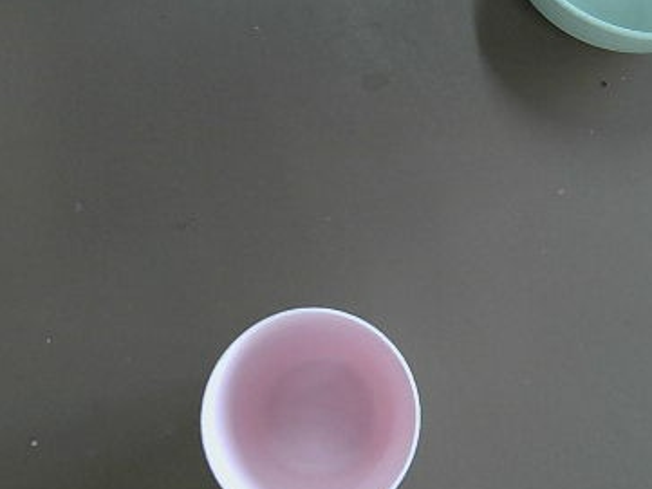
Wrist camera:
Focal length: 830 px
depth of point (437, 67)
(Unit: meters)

0.401m.

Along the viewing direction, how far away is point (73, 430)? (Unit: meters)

0.374m.

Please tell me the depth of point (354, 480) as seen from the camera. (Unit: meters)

0.350m.

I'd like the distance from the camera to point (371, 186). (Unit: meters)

0.391m.

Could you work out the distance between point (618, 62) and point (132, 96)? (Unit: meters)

0.234m.

